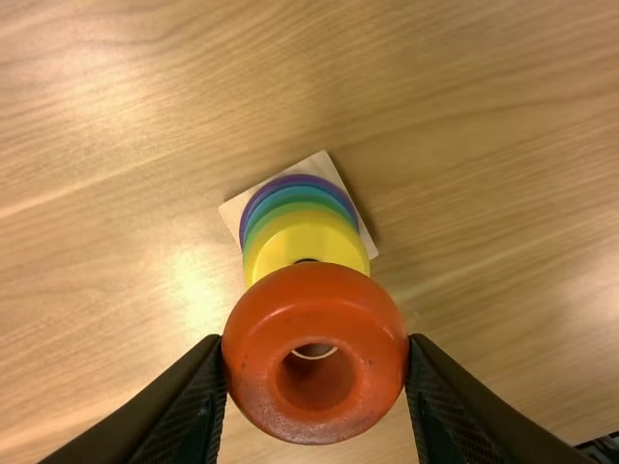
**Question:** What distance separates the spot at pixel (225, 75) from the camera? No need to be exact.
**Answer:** 26 cm

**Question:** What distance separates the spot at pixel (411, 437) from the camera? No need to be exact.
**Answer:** 31 cm

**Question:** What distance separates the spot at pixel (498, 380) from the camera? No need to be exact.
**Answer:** 31 cm

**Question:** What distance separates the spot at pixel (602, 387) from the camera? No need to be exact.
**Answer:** 32 cm

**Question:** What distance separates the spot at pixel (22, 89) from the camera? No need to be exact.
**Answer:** 25 cm

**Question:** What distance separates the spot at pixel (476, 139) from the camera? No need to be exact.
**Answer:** 28 cm

